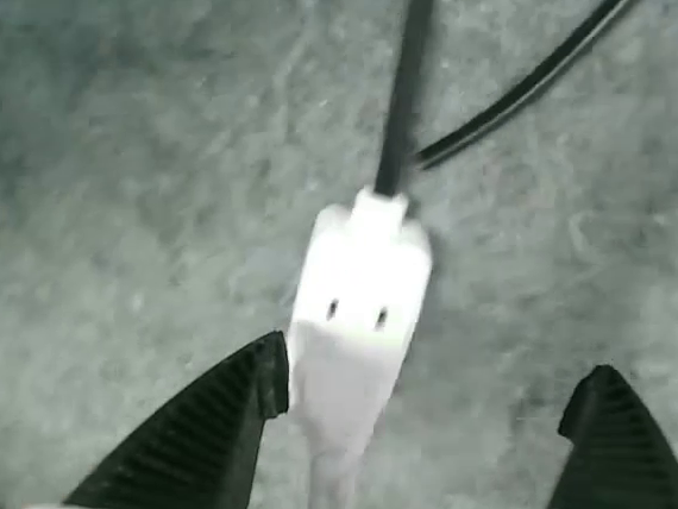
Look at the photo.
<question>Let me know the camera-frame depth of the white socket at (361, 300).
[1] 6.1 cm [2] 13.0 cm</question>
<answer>[2] 13.0 cm</answer>
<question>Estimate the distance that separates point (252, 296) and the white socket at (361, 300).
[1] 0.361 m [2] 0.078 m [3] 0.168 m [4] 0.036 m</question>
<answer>[4] 0.036 m</answer>
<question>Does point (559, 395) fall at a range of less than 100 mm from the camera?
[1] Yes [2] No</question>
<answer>[2] No</answer>
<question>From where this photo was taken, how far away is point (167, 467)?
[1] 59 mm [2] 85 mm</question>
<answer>[2] 85 mm</answer>
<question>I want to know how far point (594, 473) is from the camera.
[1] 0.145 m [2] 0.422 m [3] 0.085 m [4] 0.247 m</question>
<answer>[3] 0.085 m</answer>
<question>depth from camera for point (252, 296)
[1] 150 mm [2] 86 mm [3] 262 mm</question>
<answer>[1] 150 mm</answer>
